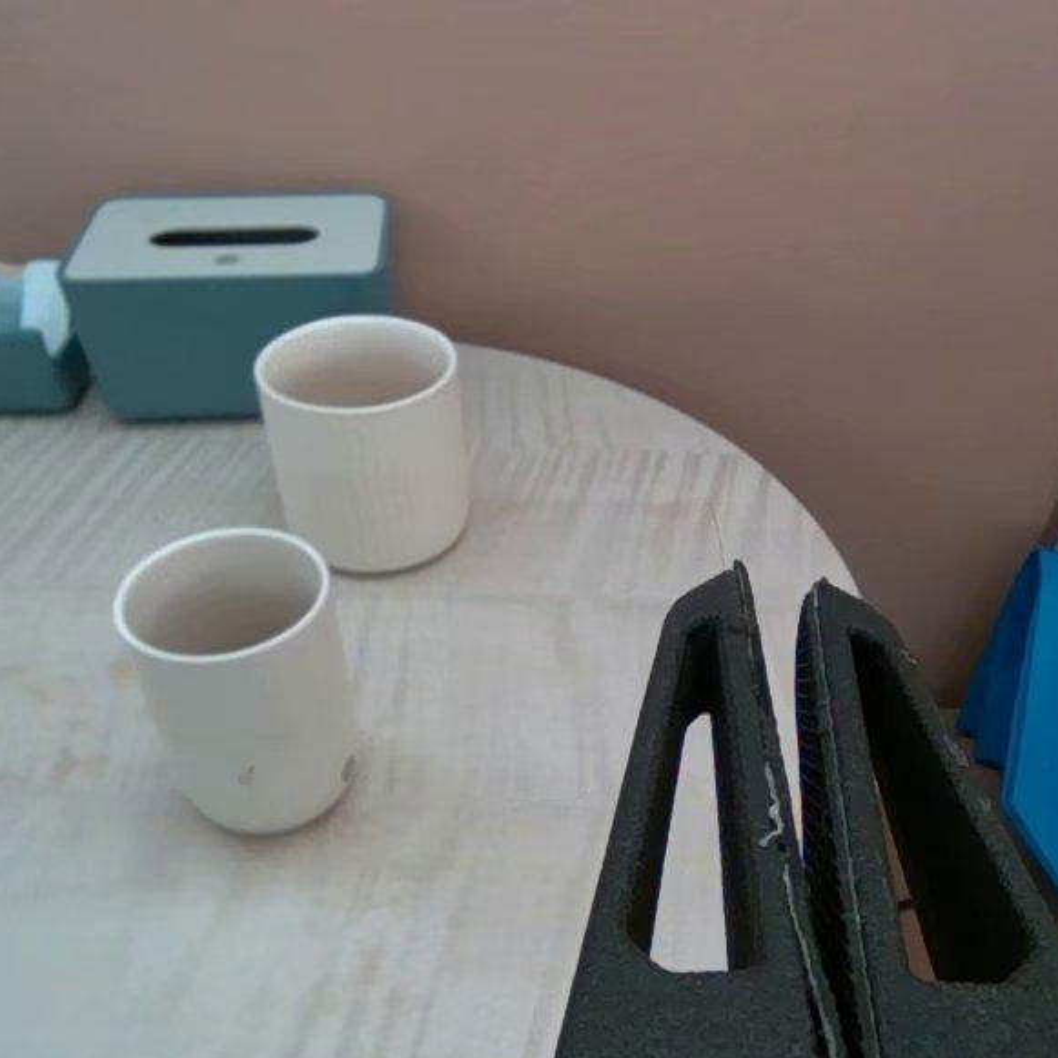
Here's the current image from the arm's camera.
Question: What does the white mug at 226,607 measure across?
Answer: Approximately 6.8 cm

Question: So how long's the white mug at 226,607?
Answer: Approximately 11.6 cm

